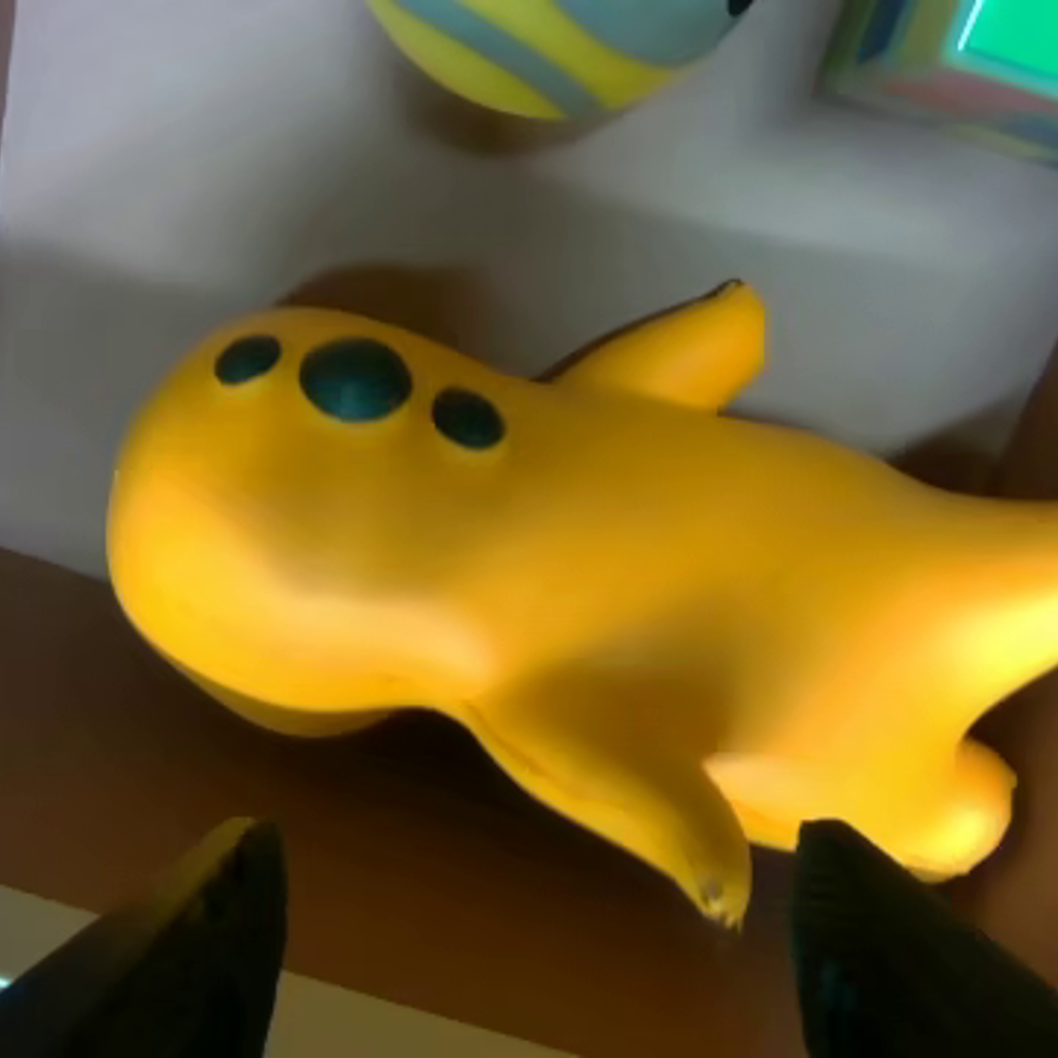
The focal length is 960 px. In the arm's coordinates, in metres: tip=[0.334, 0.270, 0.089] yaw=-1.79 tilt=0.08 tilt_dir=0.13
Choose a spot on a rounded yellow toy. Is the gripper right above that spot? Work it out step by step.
Rounded yellow toy: pixel (721, 621)
Going straight down, the gripper lands at: (527, 717)
Offset right in the picture ~ 0.024 m
Offset up in the picture ~ 0.011 m
Picture right, in the arm's axes = (cos(yaw), sin(yaw)) = (cos(-1.79), sin(-1.79)) = (-0.217, -0.976)
Picture up, in the arm's axes = (-sin(yaw), cos(yaw)) = (0.976, -0.217)
Move = offset right * picture right + offset up * picture up = 0.024 * (-0.217, -0.976) + 0.011 * (0.976, -0.217) = (0.006, -0.026) m
Goal = tip + move = (0.334, 0.270) + (0.006, -0.026) = (0.340, 0.244) m
Length of the move = sqrt(0.006**2 + (-0.026)**2) = 0.027 m
Lined up (within 0.02 m)? 0.027 >= 0.02, so no
